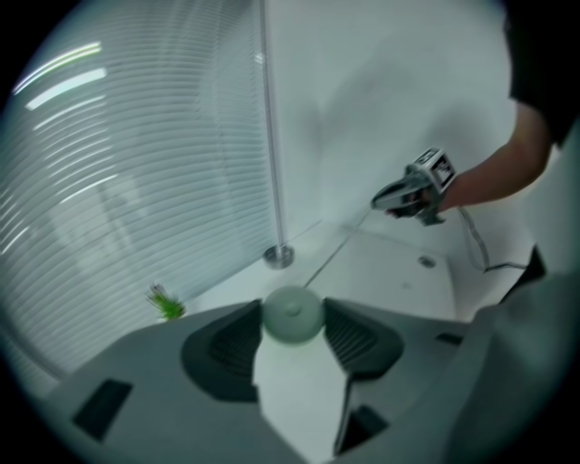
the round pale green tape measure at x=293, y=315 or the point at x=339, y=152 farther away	the point at x=339, y=152
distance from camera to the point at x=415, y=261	38.1 cm
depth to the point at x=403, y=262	39.0 cm
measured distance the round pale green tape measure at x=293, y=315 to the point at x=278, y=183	45.1 cm
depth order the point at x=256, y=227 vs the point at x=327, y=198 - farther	the point at x=327, y=198
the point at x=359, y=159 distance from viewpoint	50.2 cm
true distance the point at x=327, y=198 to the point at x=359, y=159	24.8 cm
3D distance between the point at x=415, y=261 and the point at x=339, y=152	54.4 cm
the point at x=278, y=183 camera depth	46.4 cm
